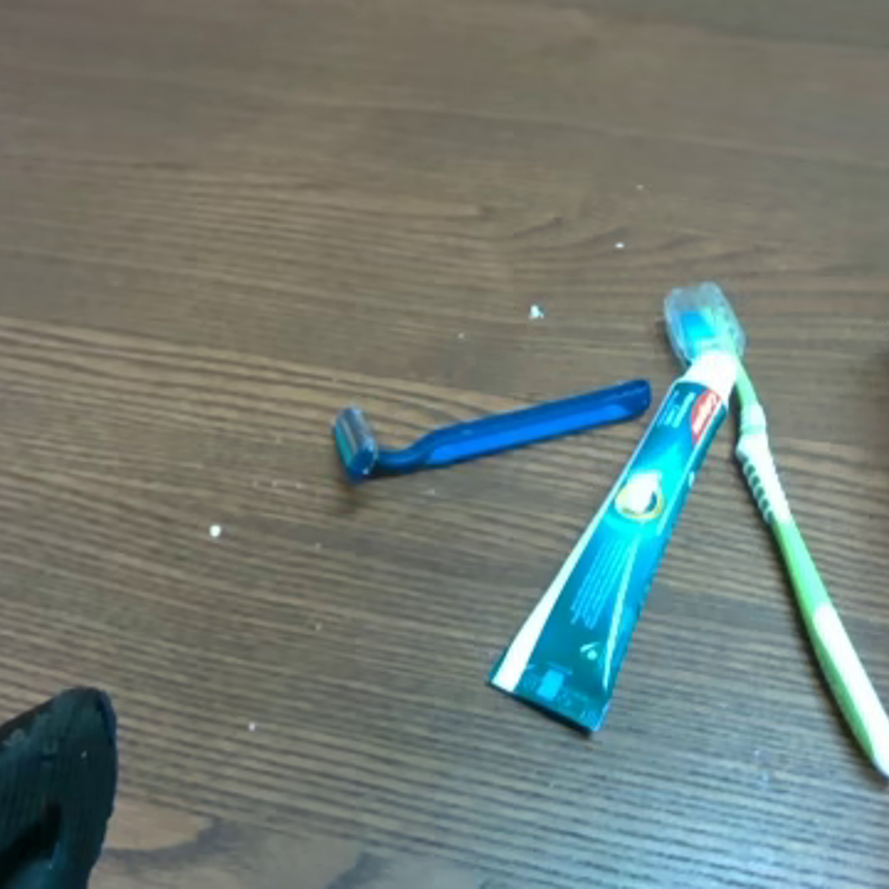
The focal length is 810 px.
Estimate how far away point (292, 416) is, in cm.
29.0
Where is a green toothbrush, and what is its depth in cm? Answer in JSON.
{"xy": [702, 322], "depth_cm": 31.1}
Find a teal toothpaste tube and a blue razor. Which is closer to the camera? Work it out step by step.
Teal toothpaste tube: at (554, 670), depth: about 22.3 cm
Blue razor: at (522, 428), depth: about 28.4 cm
Compare the depths: 22.3 < 28.4
Closer: teal toothpaste tube
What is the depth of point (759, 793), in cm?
21.1
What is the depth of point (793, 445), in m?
0.29
